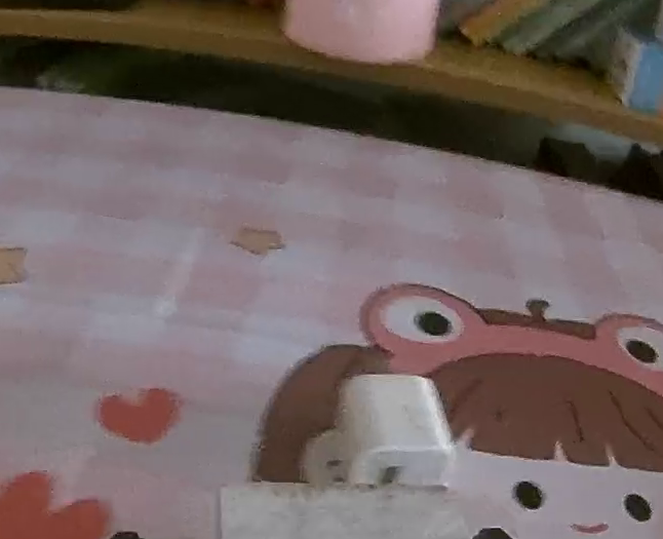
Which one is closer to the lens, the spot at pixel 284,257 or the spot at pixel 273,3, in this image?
spot at pixel 284,257

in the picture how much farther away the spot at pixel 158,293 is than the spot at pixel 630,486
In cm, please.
5.1

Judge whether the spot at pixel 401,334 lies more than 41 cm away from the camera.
No.

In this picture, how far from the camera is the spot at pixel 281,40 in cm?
43.1

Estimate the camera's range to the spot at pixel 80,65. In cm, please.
50.0

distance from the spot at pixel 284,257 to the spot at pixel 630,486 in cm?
15.8

